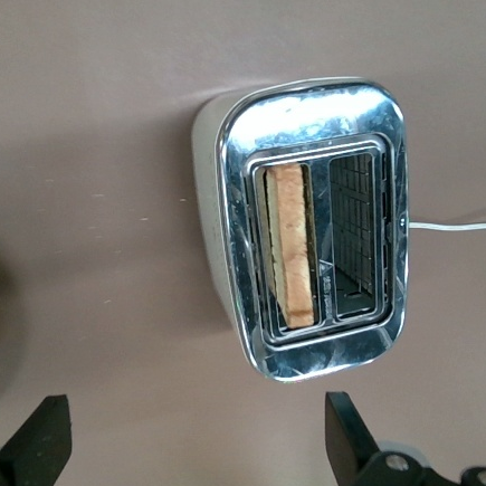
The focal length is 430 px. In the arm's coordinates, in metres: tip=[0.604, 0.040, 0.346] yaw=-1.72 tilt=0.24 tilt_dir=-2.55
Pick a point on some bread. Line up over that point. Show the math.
Bread: pixel (285, 179)
Where the gripper would land: (163, 207)
Error right in the image ≈ 0.086 m
Error up in the image ≈ 0.056 m
Image right, in the arm's axes = (cos(yaw), sin(yaw)) = (cos(-1.72), sin(-1.72)) = (-0.149, -0.989)
Image up, in the arm's axes = (-sin(yaw), cos(yaw)) = (0.989, -0.149)
Move = error right * image right + error up * image up = 0.086 * (-0.149, -0.989) + 0.056 * (0.989, -0.149) = (0.043, -0.093) m
Target = tip + move = (0.604, 0.040) + (0.043, -0.093) = (0.647, -0.053) m
Length of the move = sqrt(0.043^2 + (-0.093)^2) = 0.102 m
Lined up before the move (within 0.02 m)? 0.102 >= 0.02, so no
